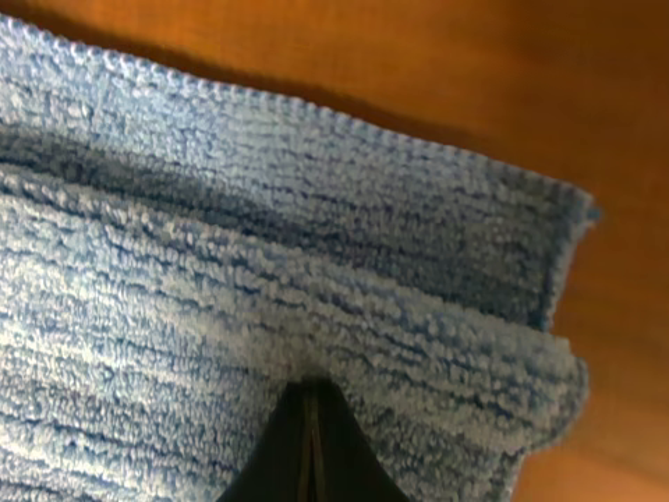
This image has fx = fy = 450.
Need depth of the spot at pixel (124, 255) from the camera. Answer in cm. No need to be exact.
9 cm, roughly.
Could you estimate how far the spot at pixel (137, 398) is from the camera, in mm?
Looks like 96 mm.
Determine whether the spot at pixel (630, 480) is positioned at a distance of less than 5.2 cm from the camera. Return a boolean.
False
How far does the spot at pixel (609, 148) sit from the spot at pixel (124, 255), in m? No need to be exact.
roughly 0.10 m
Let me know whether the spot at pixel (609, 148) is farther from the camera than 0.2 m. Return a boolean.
False
